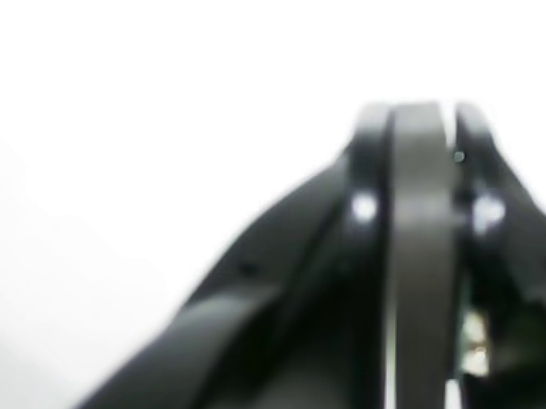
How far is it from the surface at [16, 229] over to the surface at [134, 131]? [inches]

It's about 4.6 inches.

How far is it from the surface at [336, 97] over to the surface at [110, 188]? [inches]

It's about 5.7 inches.

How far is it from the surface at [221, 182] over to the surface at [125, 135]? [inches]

It's about 2.6 inches.

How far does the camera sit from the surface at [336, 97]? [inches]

10.9 inches, roughly.

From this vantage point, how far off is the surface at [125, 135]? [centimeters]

Estimated at 36.8 centimeters.

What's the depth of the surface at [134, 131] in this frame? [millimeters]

About 363 millimeters.

